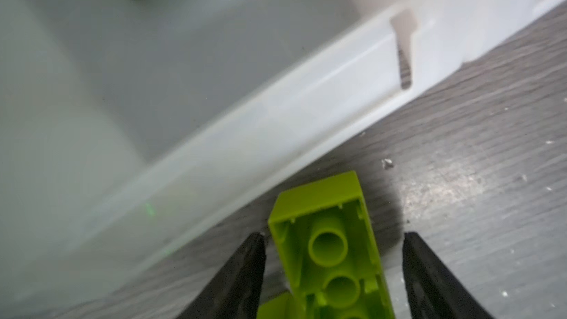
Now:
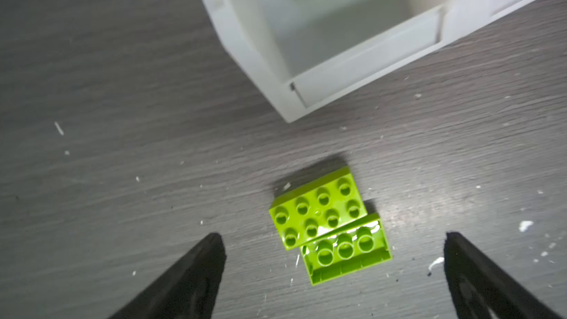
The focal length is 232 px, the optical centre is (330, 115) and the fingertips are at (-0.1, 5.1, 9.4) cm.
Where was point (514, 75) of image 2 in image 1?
[561, 103]
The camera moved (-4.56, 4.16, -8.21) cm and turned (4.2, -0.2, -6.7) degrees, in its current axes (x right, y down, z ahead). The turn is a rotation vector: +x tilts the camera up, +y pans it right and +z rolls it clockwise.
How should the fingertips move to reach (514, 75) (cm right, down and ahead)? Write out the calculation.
In image 1: (561, 103)
Lens distortion: small
Corrected for the turn = (561, 103) rotated by (-4.2, 0.2, 6.7) degrees = (562, 147)
Parallax in y = 147 - 75 = 72 px
Pixels from centre = 147 - 115 = 32 px
Depth = (focal length · move down - pixels from centre · move ahead) / parallax = (232 · 4.16 - 32 · (-8.21)) / 72 = (965.12 - (-262.72)) / 72 = 1227.84 / 72 = 17.1 cm
Right of the camera ≈ 13.6 cm
Down from the camera ≈ -2.7 cm
Offset = (right, down, depth) - fingertips = (13.6, -2.7, 17.1) - (-0.1, 5.1, 9.4) = (13.7, -7.8, 7.7) cm
Between the fingers? no
